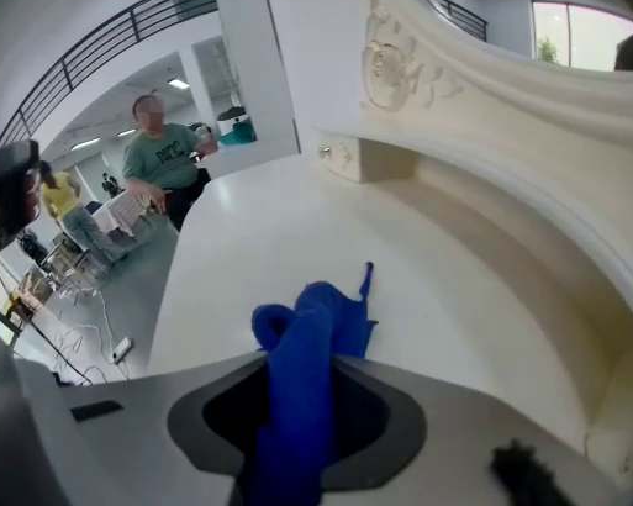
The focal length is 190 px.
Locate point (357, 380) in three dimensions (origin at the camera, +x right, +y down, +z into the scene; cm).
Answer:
(1.7, 5.2, 6.6)

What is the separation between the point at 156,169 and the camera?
0.929 meters

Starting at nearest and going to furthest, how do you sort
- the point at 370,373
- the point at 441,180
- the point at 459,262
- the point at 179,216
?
1. the point at 370,373
2. the point at 459,262
3. the point at 441,180
4. the point at 179,216

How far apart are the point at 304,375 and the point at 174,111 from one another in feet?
18.771

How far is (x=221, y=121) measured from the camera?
6.221 feet

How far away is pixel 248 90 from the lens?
815mm

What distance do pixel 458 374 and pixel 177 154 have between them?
1.542 metres

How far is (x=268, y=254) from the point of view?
19.7 centimetres

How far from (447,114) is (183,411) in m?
0.358

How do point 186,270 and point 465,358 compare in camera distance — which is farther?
point 186,270

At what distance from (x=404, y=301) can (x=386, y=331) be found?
0.029 meters

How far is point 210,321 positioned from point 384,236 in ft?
0.628

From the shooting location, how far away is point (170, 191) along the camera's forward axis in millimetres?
1019

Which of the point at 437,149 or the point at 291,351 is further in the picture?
the point at 437,149

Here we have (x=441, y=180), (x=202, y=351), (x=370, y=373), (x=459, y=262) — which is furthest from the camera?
(x=441, y=180)

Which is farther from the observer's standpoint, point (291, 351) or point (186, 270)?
point (186, 270)

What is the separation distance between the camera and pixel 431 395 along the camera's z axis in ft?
0.159

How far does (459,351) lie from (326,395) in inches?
3.84

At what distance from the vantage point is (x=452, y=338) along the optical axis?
0.356 ft

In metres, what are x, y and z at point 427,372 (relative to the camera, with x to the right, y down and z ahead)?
(0.072, 0.075, 0.097)

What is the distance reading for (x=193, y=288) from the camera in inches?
6.86

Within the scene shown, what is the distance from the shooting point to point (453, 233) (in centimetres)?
18.5

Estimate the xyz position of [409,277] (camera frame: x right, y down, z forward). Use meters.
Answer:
(0.081, 0.020, 0.153)
